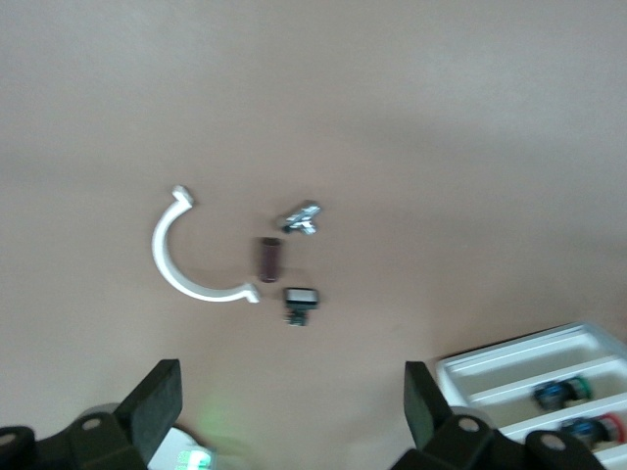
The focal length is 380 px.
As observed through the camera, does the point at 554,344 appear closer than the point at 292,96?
No

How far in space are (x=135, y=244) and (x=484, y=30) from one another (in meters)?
0.545

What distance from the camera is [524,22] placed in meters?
0.474

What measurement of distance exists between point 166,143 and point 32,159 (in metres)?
0.169

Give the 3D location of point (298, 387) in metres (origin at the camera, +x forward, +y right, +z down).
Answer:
(0.673, -0.032, 0.263)

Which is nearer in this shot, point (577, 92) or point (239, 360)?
point (577, 92)

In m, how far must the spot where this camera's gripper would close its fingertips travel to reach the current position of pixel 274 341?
0.480

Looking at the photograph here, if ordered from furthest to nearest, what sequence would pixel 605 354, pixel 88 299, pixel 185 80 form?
1. pixel 605 354
2. pixel 88 299
3. pixel 185 80

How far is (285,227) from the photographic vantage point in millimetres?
536

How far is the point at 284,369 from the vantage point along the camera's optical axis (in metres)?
0.654

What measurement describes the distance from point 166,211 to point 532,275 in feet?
1.926

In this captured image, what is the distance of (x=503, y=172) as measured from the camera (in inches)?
21.72

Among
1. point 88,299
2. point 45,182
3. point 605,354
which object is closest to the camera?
point 45,182

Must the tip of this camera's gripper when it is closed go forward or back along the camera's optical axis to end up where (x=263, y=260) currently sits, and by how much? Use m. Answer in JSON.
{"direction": "forward", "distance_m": 0.381}

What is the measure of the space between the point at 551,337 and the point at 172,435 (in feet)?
2.282

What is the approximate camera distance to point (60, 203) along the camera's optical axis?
505 mm

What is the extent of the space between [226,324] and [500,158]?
48.4 centimetres

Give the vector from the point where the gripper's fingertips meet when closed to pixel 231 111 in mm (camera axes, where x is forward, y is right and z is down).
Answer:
(317, -98, -225)

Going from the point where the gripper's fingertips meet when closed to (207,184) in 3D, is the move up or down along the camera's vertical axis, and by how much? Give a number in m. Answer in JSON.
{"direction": "up", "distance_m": 0.136}

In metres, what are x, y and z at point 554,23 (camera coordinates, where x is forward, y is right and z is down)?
(0.478, 0.302, -0.274)

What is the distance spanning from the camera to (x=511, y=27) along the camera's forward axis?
47.5 cm

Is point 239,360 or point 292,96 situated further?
point 239,360

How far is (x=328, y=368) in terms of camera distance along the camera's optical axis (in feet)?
2.174

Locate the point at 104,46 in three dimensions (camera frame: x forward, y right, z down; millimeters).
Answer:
(439, -248, -225)

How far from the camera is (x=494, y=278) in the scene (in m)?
0.623

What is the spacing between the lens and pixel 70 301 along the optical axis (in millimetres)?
563

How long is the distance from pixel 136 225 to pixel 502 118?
52.8 cm
